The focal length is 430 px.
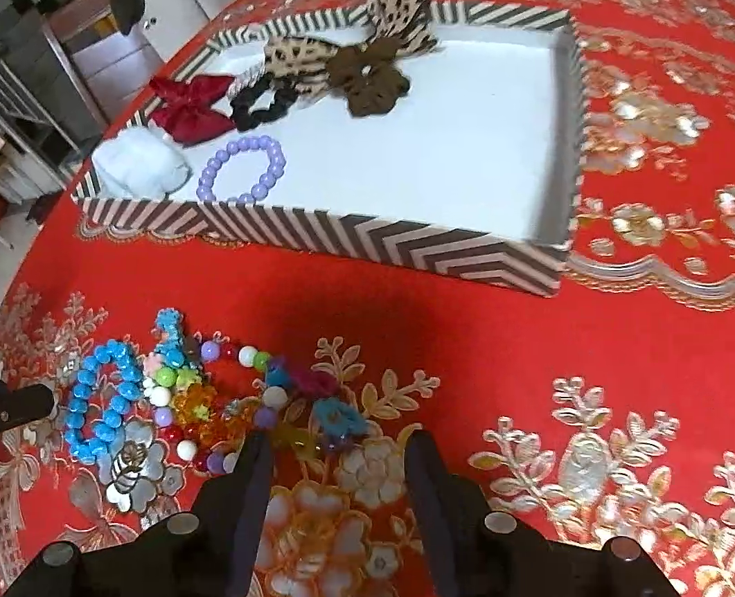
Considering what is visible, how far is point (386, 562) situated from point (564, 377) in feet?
0.32

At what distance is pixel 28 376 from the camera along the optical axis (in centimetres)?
23.0

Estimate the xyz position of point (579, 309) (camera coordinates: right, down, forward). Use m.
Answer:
(0.091, 0.003, 0.167)

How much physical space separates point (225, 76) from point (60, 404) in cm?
30.3

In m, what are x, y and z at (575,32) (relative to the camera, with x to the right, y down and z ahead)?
(0.136, -0.173, 0.212)

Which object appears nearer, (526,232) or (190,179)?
(526,232)

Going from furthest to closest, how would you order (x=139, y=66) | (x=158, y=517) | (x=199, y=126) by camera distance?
(x=139, y=66) > (x=199, y=126) > (x=158, y=517)

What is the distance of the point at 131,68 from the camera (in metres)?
0.78

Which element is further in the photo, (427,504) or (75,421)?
(75,421)

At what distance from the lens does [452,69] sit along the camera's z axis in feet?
0.88

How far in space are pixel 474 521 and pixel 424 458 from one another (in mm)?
24

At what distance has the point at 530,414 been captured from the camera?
0.494 feet

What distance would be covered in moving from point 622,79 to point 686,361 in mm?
212

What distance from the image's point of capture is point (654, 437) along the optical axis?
0.13 m

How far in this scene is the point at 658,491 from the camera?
0.398ft

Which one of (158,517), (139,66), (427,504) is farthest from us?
(139,66)

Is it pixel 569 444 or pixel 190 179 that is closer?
pixel 569 444

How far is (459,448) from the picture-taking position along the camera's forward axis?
0.494 ft

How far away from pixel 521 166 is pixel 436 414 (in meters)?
0.14

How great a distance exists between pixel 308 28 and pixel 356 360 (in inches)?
11.92

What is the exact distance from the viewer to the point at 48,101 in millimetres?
1605

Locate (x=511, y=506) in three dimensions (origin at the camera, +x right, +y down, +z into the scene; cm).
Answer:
(5.4, 7.3, 13.5)

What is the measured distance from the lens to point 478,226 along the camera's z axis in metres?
0.20
